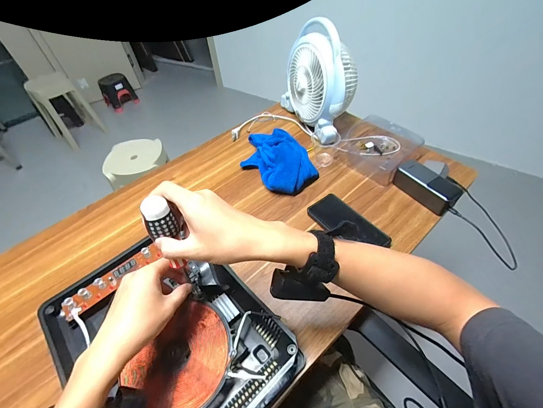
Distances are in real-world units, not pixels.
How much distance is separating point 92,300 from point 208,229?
0.311m

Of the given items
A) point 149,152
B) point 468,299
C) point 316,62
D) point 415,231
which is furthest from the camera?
point 149,152

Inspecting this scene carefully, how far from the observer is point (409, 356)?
48.0cm

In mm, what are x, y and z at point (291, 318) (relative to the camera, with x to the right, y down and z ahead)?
(33, 192, 458)

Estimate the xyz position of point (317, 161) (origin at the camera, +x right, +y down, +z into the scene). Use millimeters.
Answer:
(122, -111, 716)

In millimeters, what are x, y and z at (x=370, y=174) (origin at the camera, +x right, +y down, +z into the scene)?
(242, -73, 666)

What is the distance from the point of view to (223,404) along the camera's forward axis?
37.6cm

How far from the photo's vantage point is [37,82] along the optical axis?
1.831 meters

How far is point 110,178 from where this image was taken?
1177 millimetres

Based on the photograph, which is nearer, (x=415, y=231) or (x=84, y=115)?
(x=415, y=231)

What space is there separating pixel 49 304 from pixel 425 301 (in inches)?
21.73

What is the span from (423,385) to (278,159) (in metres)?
0.508

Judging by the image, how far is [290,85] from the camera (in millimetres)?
809

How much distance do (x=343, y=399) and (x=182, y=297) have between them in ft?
1.195

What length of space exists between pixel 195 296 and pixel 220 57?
2.600 m

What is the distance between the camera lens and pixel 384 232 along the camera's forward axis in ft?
1.773

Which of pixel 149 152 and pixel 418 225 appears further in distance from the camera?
pixel 149 152

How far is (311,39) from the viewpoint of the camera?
0.681m

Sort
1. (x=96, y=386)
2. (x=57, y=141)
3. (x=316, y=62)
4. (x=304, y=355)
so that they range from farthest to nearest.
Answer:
(x=57, y=141), (x=316, y=62), (x=304, y=355), (x=96, y=386)

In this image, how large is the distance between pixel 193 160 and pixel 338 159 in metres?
0.392

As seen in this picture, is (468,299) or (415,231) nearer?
(468,299)

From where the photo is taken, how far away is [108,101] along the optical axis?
7.929 ft

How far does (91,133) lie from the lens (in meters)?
2.186
